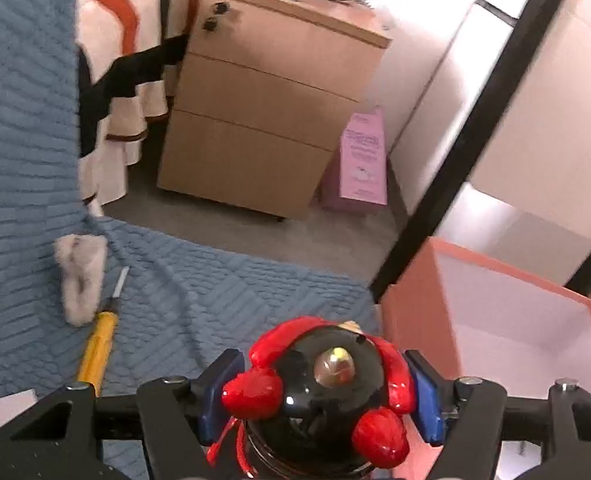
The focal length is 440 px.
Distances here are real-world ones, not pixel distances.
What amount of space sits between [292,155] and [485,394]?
39.74 inches

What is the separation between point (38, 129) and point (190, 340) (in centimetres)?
24.8

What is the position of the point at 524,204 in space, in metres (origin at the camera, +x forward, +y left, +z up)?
(0.484, -0.280, 0.046)

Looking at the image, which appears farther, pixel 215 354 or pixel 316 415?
pixel 215 354

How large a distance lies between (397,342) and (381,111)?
3.632 ft

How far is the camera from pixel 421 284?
46.7 cm

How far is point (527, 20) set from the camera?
35.7cm

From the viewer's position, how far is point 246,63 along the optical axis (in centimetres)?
89.3

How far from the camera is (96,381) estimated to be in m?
0.34

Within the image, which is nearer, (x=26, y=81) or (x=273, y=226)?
(x=26, y=81)

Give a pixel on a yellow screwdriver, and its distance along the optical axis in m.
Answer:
(98, 341), 0.371 m

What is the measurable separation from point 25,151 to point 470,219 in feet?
3.19

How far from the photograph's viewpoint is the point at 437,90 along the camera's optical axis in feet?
4.35

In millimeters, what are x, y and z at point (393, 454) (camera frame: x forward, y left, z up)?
(109, -27, -60)

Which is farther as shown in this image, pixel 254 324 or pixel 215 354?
pixel 254 324

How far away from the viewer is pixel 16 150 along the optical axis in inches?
11.79

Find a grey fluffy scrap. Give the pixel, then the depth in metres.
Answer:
[78,277], 0.397 metres

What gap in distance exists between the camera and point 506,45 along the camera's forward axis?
389 mm

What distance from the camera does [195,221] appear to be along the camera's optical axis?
1124mm
